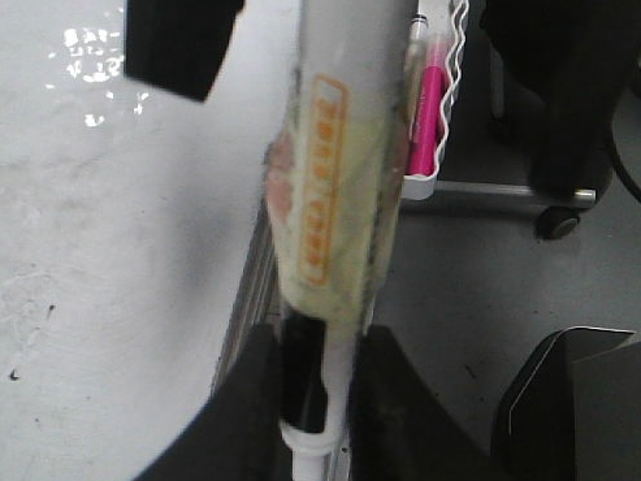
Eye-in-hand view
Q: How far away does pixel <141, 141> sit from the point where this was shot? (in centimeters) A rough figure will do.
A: Close to 21 centimeters.
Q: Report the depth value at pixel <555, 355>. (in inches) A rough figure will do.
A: The depth is 36 inches.
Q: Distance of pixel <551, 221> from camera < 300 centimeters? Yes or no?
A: Yes.
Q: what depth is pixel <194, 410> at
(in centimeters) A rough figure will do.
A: Close to 20 centimeters.
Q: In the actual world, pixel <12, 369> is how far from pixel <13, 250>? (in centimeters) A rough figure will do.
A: 3 centimeters or so.
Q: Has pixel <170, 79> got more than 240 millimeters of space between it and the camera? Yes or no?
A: No.
